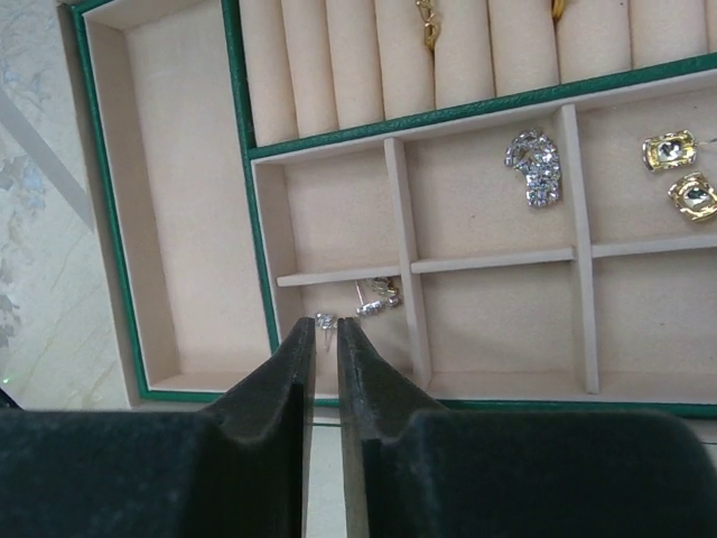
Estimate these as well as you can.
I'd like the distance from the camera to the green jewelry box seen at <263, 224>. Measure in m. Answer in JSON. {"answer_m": 0.163}
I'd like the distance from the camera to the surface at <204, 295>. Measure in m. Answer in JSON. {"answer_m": 0.196}
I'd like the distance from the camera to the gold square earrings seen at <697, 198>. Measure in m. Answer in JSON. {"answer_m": 0.134}
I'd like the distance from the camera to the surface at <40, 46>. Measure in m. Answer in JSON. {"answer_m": 0.260}
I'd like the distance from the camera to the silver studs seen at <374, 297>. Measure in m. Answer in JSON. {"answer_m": 0.169}
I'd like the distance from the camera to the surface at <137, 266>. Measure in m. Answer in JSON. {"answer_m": 0.191}
